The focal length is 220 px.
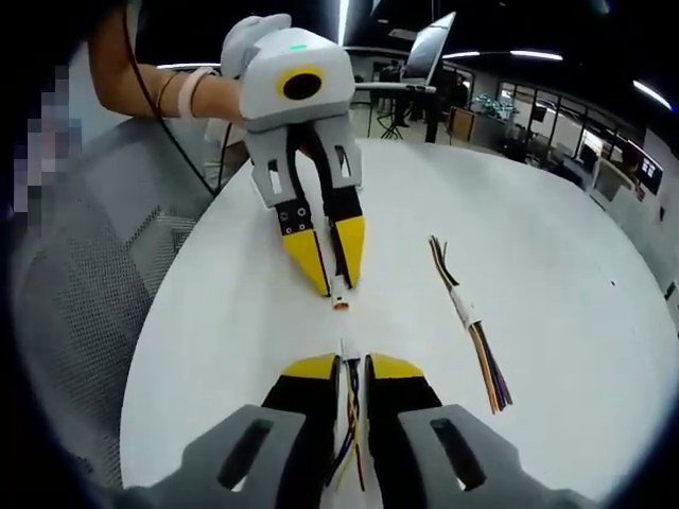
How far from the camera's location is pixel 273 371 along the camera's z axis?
115 mm

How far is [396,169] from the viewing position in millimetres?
338

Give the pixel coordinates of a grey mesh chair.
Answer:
(74, 296)

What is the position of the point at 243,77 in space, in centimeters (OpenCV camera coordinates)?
(-6.1, -10.6, 8.9)

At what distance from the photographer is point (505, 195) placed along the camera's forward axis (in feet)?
0.990

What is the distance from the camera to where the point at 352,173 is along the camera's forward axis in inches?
5.93

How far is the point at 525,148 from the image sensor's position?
2888 millimetres

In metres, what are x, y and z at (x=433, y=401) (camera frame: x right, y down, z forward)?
(0.030, 0.050, 0.062)

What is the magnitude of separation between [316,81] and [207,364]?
0.185 m

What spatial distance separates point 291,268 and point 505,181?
0.439 meters

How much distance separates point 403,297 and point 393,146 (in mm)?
398

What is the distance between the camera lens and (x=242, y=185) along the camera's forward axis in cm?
29.5

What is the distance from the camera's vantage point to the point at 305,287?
162 mm

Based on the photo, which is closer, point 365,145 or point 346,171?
point 346,171

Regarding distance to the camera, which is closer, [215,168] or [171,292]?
[171,292]

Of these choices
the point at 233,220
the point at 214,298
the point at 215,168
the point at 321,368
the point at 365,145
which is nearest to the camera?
the point at 321,368

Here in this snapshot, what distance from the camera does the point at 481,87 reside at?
3074 millimetres

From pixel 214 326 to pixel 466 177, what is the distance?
0.412 meters
